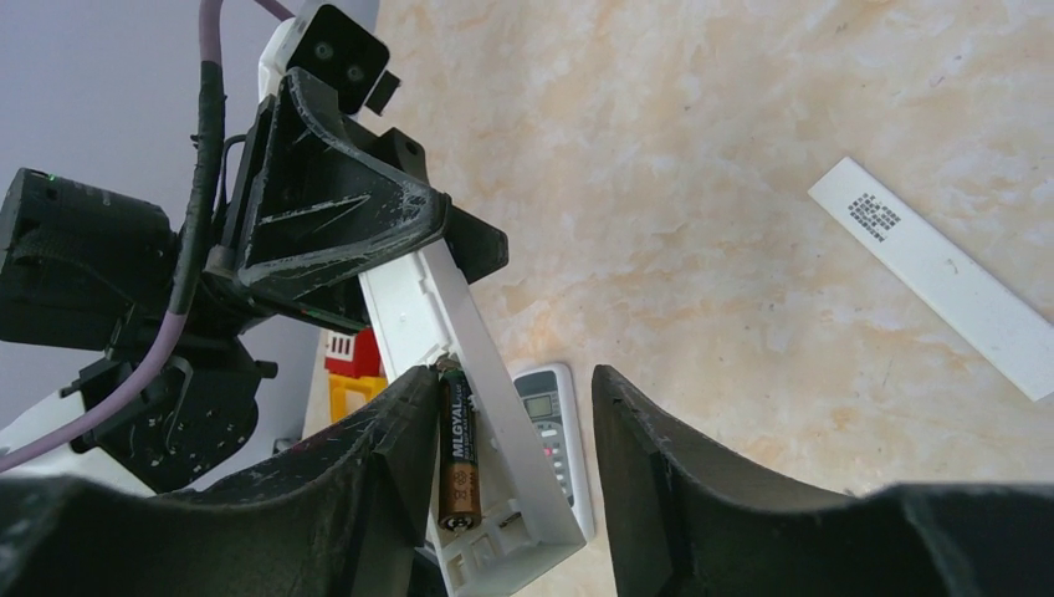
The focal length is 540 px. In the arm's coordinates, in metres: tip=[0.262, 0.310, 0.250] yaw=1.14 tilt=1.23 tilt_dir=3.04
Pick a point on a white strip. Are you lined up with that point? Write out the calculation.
White strip: at (986, 314)
Spot straight below the gripper: (513, 376)
Offset right in the image ≈ 0.102 m
Offset up in the image ≈ 0.040 m
Image right, in the arm's axes = (cos(yaw), sin(yaw)) = (cos(1.14), sin(1.14)) = (0.418, 0.909)
Image up, in the arm's axes = (-sin(yaw), cos(yaw)) = (-0.909, 0.418)
Move = offset right · image right + offset up · image up = 0.102 · (0.418, 0.909) + 0.040 · (-0.909, 0.418) = (0.006, 0.109) m
Goal = tip + move = (0.262, 0.310) + (0.006, 0.109) = (0.268, 0.419) m
Distance to move = √(0.006² + 0.109²) = 0.109 m
Lined up (within 0.02 m)? 0.109 ≥ 0.02, so no
